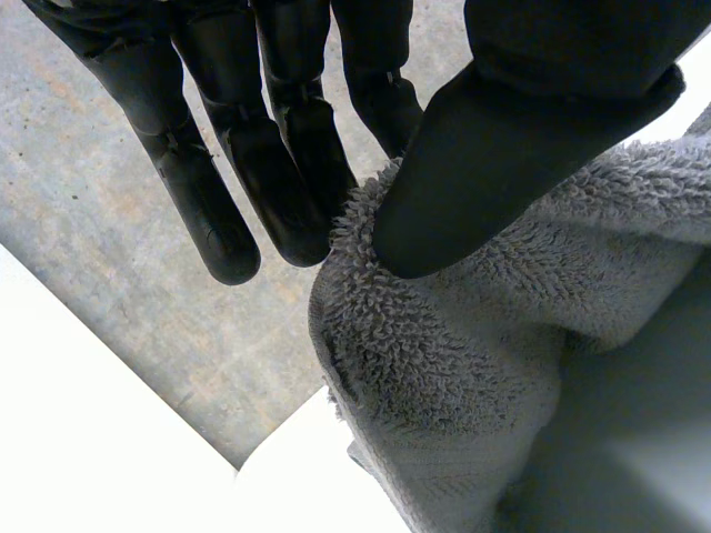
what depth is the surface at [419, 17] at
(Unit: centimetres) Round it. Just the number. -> 66
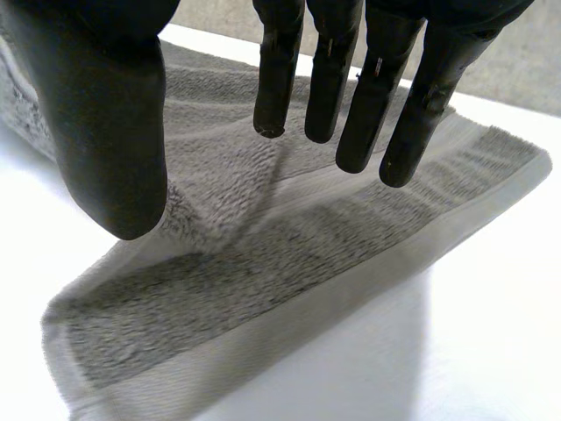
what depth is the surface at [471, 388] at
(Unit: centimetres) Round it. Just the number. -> 13
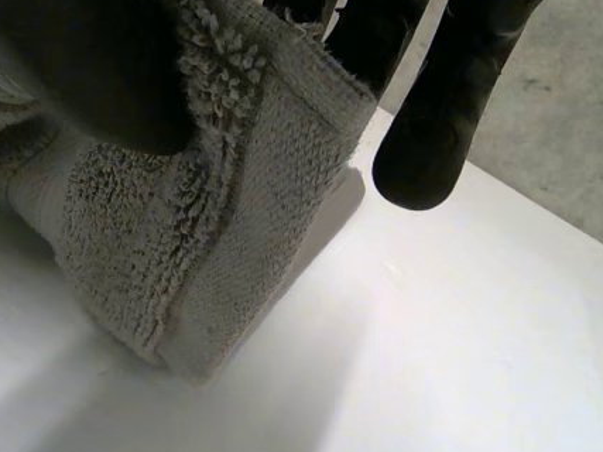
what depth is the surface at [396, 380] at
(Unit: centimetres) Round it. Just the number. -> 26
